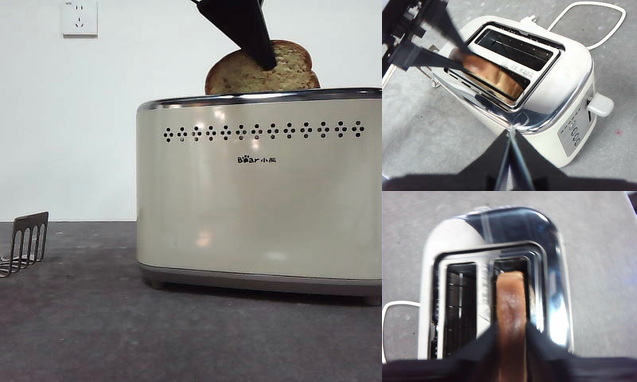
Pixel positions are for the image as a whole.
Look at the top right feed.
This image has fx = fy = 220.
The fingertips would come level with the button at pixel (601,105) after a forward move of 6 in.
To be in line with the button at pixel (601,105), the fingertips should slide 4 in right.
